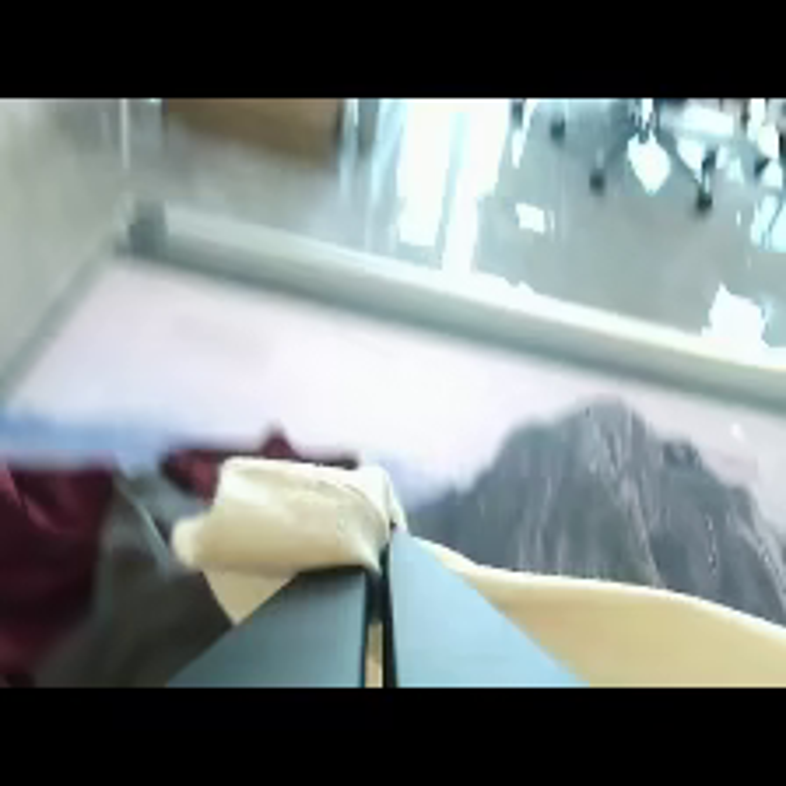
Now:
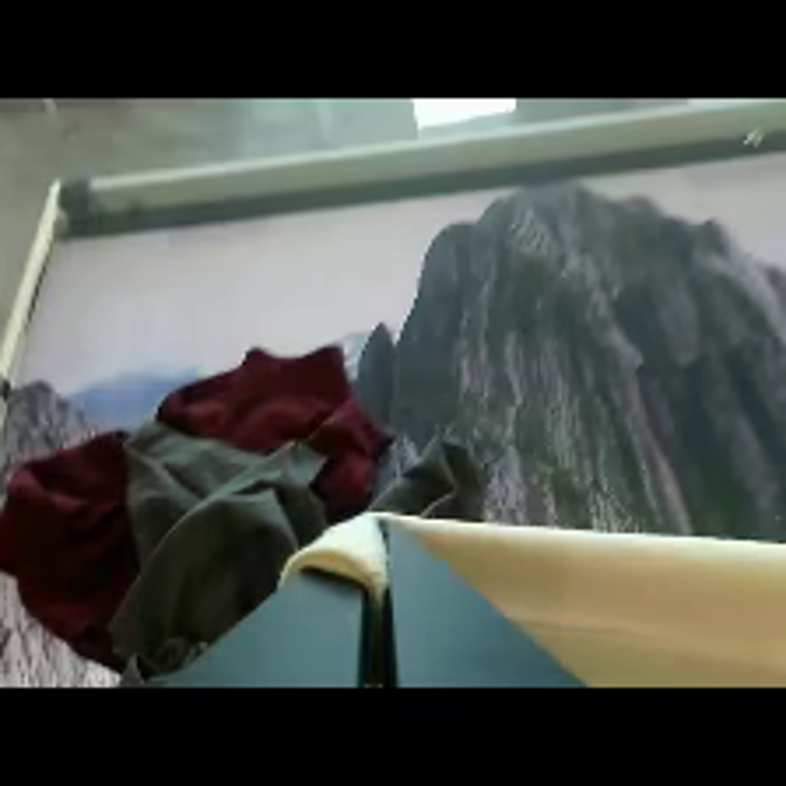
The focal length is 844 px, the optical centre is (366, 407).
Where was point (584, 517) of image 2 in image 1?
hidden
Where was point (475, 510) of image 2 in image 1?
hidden
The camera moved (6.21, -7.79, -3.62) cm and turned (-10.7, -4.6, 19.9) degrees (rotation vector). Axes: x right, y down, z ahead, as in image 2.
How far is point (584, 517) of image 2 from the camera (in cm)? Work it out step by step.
Same point in image 1: hidden, so can't triangulate
Estimated depth ≈ 70.9 cm
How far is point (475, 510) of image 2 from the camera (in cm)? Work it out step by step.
Same point in image 1: hidden, so can't triangulate
Estimated depth ≈ 71.8 cm
